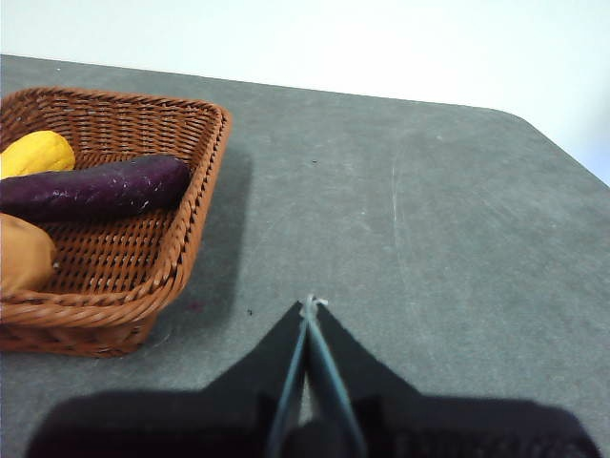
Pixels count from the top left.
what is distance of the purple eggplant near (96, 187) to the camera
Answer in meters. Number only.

0.295

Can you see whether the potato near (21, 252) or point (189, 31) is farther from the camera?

point (189, 31)

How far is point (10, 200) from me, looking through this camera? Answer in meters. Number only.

0.256

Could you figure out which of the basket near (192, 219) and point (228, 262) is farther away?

point (228, 262)

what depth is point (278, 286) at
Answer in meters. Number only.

0.315

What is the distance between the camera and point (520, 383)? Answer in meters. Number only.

0.271

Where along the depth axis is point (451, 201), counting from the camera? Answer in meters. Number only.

0.459

